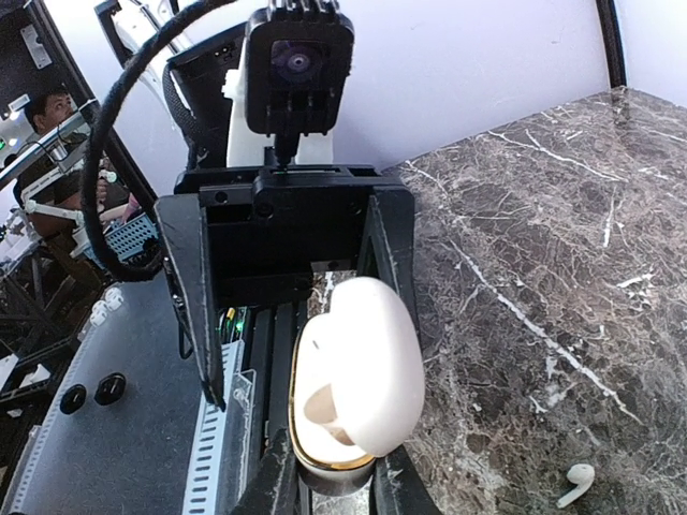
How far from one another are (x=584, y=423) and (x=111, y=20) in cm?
55.2

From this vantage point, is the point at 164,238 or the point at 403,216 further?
the point at 403,216

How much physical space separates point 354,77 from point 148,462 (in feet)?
2.09

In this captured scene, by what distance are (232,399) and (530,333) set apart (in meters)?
0.29

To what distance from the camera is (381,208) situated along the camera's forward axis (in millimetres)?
147

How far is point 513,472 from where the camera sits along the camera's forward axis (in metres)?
0.19

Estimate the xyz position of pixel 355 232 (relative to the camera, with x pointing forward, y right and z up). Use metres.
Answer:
(0.171, 0.011, 0.012)

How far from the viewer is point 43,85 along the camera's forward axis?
0.59 m

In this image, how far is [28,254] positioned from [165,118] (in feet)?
10.42

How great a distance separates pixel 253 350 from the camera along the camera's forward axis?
396 mm

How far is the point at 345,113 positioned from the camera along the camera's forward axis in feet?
2.03

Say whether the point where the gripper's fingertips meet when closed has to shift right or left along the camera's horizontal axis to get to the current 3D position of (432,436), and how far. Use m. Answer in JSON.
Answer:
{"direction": "right", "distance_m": 0.072}

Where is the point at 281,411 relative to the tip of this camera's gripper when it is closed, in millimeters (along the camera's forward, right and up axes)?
(223, -48, -88)

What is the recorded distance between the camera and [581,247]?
311 mm

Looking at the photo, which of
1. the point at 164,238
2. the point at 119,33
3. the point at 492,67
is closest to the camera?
the point at 164,238

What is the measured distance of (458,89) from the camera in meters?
0.60

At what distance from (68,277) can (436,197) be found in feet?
12.45

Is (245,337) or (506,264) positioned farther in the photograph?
(245,337)

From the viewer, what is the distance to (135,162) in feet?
2.08

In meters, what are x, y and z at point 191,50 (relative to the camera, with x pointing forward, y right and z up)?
(0.172, -0.079, 0.115)

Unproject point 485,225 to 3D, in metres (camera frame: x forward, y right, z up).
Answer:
(0.401, 0.176, 0.038)

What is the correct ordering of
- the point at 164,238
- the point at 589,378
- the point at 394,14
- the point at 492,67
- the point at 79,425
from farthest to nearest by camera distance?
the point at 492,67 → the point at 394,14 → the point at 79,425 → the point at 589,378 → the point at 164,238

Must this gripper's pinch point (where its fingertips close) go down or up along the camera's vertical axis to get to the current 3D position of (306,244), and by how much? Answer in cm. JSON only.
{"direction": "up", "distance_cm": 5.9}

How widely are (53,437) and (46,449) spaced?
2.3 cm

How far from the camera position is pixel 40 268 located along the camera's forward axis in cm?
277.6

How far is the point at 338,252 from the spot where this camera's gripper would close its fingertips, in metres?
0.10

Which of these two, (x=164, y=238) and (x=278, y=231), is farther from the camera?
(x=278, y=231)
